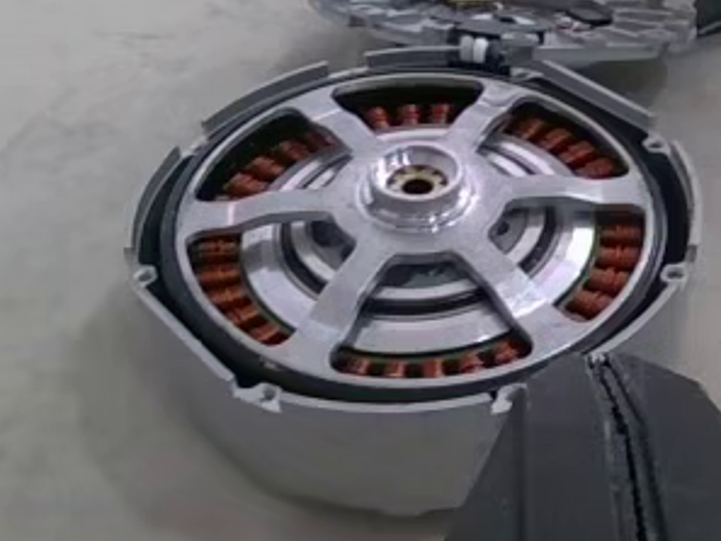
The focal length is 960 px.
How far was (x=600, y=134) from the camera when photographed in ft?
0.576

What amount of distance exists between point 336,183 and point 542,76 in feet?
0.171

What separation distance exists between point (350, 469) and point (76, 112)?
0.427 ft

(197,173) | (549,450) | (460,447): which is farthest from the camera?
(197,173)

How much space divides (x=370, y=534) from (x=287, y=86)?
9.0 cm

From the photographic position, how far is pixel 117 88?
0.797 ft

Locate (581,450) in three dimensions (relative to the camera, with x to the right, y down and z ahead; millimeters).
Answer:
(17, 14, 73)

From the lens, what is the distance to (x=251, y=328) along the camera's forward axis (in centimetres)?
15.4

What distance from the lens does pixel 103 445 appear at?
0.168 metres

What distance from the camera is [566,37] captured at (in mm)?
204

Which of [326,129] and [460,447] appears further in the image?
[326,129]

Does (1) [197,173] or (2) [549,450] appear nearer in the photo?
(2) [549,450]

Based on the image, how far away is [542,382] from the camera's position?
0.083 meters

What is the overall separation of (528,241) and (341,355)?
38mm

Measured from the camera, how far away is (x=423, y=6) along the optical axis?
0.718 ft

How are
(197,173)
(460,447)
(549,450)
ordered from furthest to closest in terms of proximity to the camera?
(197,173) > (460,447) > (549,450)

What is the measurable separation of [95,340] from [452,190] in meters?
0.072

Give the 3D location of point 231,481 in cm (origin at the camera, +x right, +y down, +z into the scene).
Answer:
(-2.1, 3.5, 16.1)

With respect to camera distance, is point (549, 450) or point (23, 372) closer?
point (549, 450)

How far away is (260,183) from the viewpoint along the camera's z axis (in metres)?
0.179

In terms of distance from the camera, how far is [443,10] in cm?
21.5

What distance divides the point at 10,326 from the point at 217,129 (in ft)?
0.172

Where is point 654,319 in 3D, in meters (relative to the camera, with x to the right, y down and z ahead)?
(0.045, 0.008, 0.143)
